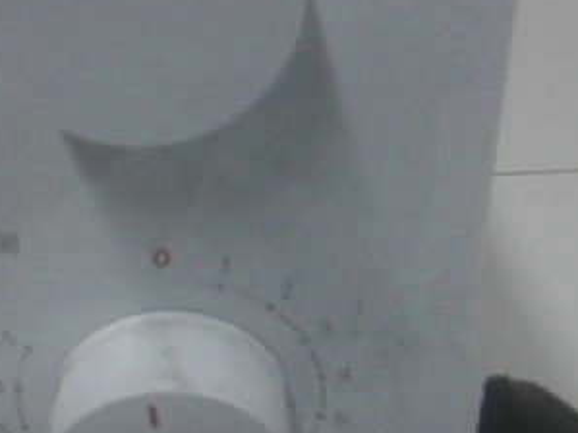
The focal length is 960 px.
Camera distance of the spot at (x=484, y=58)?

about 132 millimeters

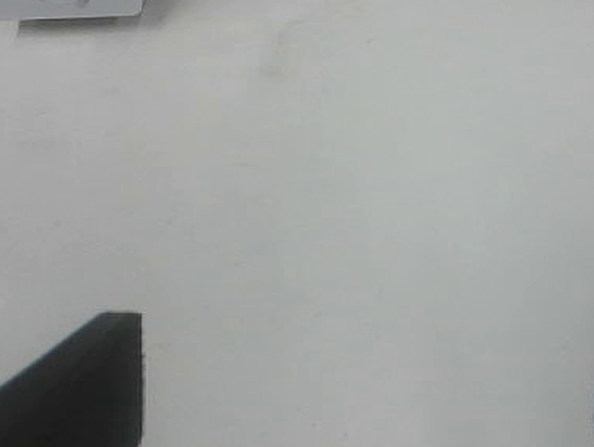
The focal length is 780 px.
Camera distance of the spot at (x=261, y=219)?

about 433 millimeters

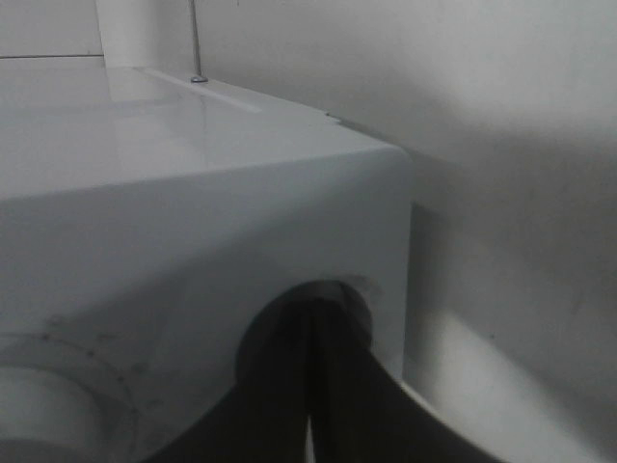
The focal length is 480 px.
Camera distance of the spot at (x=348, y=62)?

about 166 millimeters

